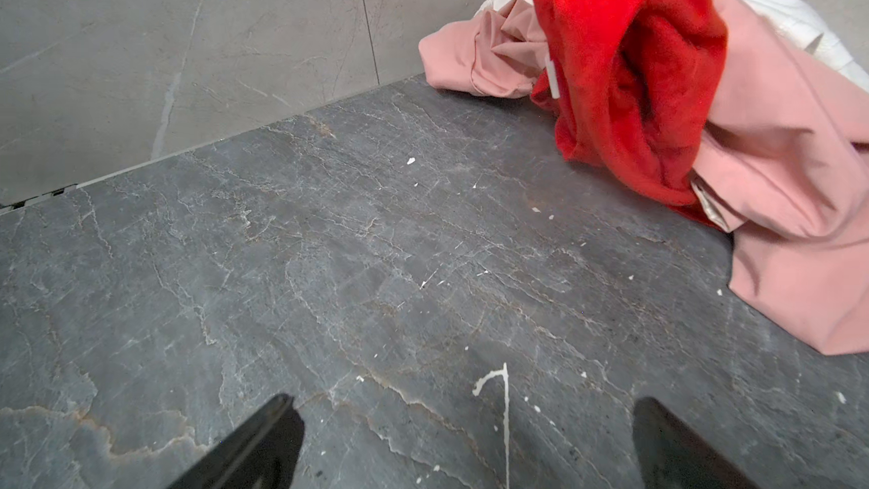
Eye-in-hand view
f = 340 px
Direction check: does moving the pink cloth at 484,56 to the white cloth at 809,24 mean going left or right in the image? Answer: Right.
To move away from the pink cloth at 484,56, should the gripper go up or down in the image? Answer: Down.
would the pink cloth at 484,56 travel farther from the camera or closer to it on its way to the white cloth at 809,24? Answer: Closer.
